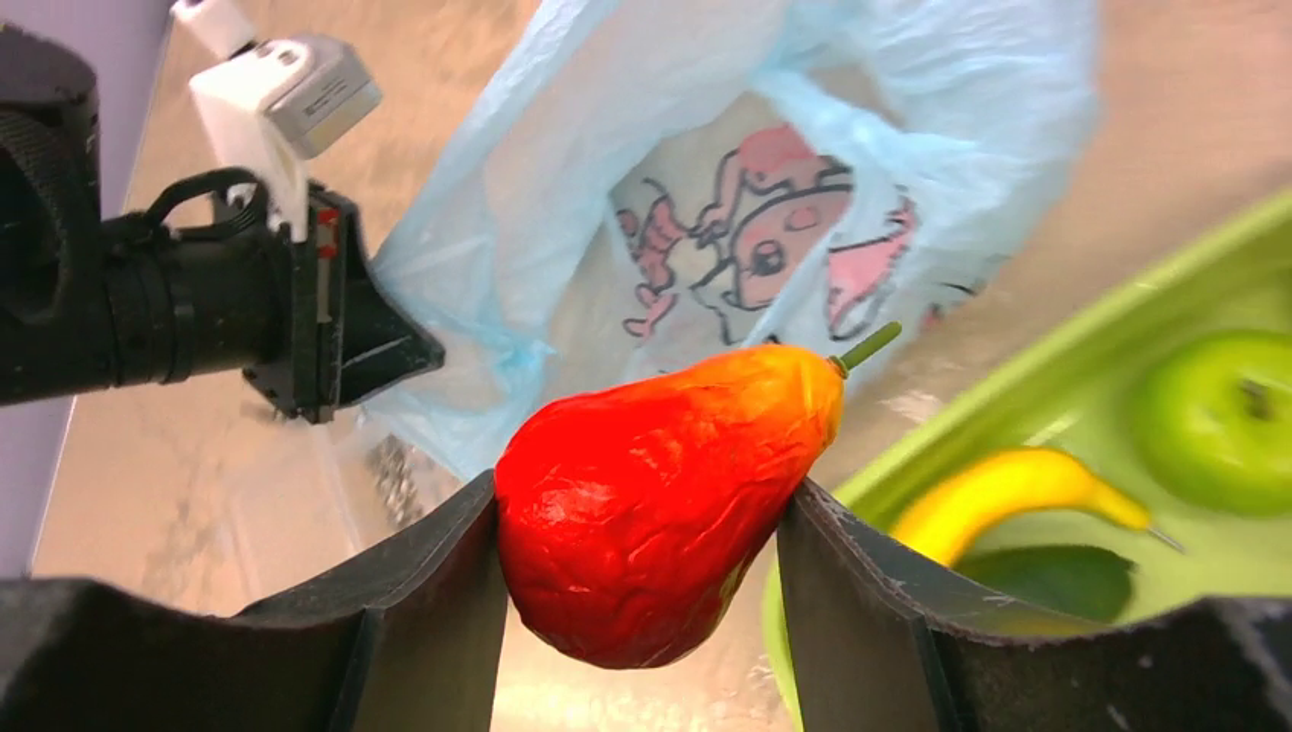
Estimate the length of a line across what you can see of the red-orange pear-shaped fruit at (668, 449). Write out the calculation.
True size ≈ 4.4 cm
Endpoints: (579, 393), (779, 519)
Apparent size = sqrt((779 - 579)^2 + (519 - 393)^2) = 236 px
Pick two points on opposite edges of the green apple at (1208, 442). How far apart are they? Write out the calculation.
True size ≈ 7.0 cm
Endpoints: (1208, 337), (1208, 507)
Apparent size = 507 - 337 = 170 px
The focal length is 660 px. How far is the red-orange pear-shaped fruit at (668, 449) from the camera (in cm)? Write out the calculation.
Distance = focal length * true size / apparent size = 660 * 4.4 / 236 = 12.3 cm
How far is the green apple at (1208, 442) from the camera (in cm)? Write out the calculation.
Distance = focal length * true size / apparent size = 660 * 7.0 / 170 = 27.2 cm
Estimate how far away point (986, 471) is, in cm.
31.7
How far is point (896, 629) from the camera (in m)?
0.073
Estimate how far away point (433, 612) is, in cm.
8.4
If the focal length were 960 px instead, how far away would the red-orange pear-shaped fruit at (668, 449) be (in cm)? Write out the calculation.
Distance = focal length * true size / apparent size = 960 * 4.4 / 236 = 17.9 cm
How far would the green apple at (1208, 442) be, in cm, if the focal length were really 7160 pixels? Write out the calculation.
Distance = focal length * true size / apparent size = 7160 * 7.0 / 170 = 294.8 cm
